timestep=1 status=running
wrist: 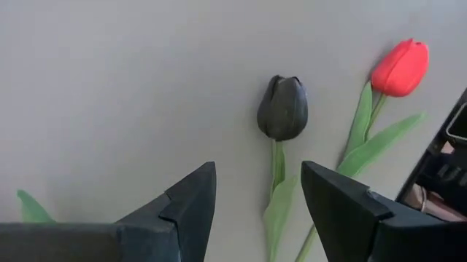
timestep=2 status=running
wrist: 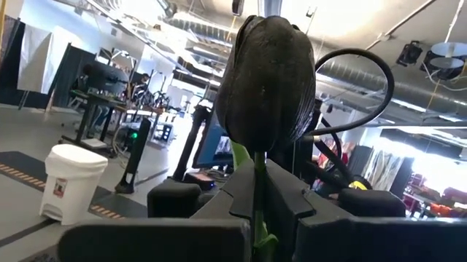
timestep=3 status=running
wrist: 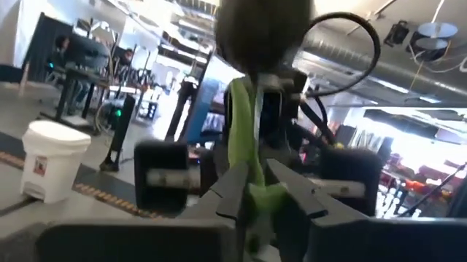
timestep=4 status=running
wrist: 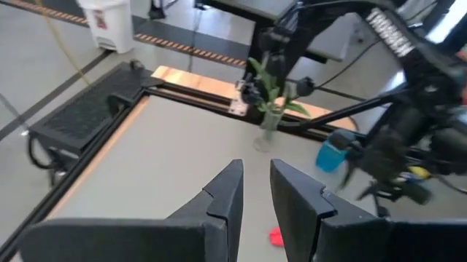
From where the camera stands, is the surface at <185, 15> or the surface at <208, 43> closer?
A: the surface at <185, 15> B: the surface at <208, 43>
B
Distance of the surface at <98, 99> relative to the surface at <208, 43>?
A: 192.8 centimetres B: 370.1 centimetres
A
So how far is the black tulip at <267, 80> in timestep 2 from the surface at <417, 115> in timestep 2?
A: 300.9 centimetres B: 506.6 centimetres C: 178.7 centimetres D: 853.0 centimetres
B
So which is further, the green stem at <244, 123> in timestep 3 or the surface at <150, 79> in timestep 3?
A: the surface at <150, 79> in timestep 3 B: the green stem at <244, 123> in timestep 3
A
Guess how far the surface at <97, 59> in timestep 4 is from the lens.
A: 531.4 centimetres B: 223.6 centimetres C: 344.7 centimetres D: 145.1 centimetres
B
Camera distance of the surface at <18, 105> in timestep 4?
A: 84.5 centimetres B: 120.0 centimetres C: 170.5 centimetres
C
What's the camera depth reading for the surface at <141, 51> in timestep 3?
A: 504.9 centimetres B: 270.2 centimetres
A
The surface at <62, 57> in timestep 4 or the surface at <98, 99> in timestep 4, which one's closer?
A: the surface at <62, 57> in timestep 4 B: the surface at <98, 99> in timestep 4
B
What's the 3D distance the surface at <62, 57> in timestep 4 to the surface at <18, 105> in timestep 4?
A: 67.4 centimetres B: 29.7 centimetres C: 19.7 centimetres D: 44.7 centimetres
A
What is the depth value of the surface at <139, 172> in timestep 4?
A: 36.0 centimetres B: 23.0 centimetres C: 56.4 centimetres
C
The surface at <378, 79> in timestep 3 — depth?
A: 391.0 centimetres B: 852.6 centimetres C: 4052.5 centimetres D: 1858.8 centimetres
A
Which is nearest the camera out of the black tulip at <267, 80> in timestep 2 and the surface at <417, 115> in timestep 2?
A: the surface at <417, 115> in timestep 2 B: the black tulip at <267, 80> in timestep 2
B
